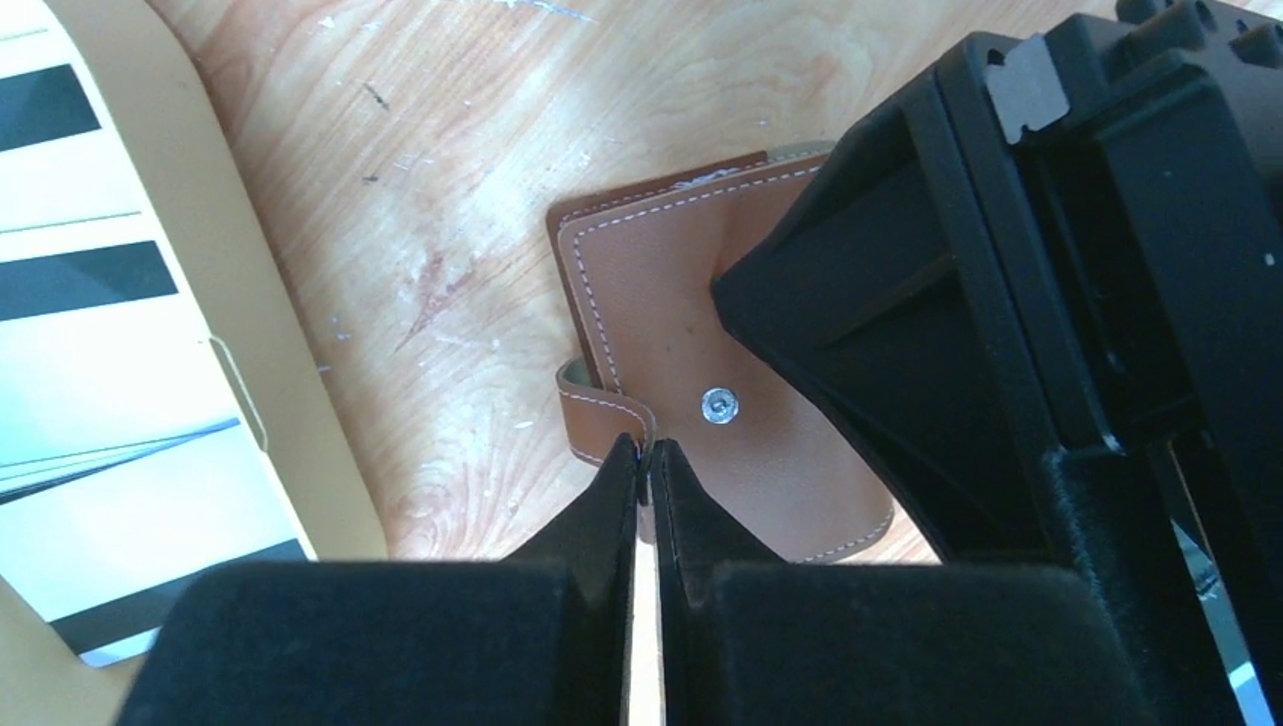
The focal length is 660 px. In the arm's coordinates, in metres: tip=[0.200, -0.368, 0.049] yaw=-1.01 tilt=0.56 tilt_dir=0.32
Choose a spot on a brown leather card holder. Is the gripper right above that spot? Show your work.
Brown leather card holder: pixel (666, 381)
Spot straight below the gripper: (632, 391)
Error right in the picture ≈ 0.005 m
Error up in the picture ≈ 0.012 m
Picture right, in the arm's axes = (cos(yaw), sin(yaw)) = (cos(-1.01), sin(-1.01)) = (0.532, -0.847)
Picture up, in the arm's axes = (-sin(yaw), cos(yaw)) = (0.847, 0.532)
Move = error right · picture right + error up · picture up = 0.005 · (0.532, -0.847) + 0.012 · (0.847, 0.532) = (0.013, 0.002) m
New position = tip + move = (0.200, -0.368) + (0.013, 0.002) = (0.213, -0.366) m
Distance to move = √(0.013² + 0.002²) = 0.013 m
Lined up (within 0.02 m)? 0.013 < 0.02, so yes
